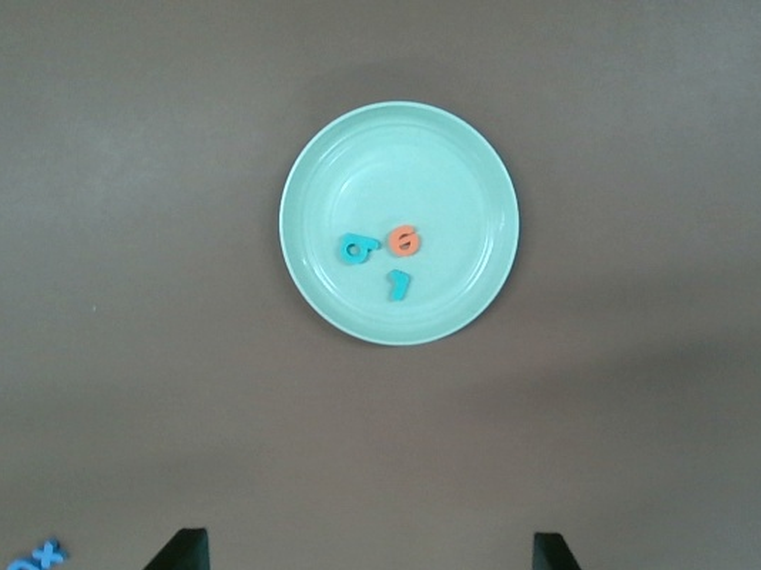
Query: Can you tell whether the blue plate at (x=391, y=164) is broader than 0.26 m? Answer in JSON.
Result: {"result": false}
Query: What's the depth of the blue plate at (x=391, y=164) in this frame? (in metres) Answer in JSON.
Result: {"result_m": 0.464}
